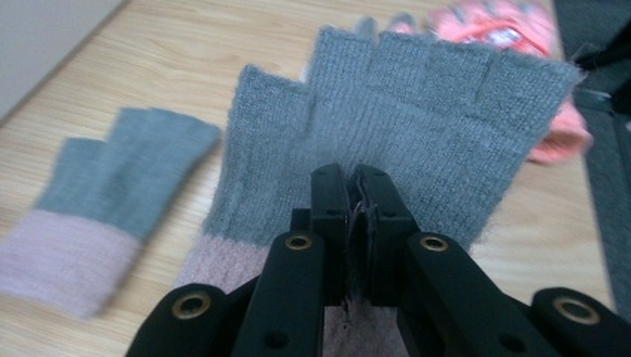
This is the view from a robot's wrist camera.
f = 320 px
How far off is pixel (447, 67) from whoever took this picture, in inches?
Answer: About 4.2 in.
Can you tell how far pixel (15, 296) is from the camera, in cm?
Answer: About 19.9 cm.
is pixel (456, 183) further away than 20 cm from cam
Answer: Nope.
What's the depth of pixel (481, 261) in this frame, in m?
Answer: About 0.218 m.
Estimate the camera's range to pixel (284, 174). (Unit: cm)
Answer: About 10.9 cm.
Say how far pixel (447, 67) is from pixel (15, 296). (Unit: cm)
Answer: About 27.0 cm.
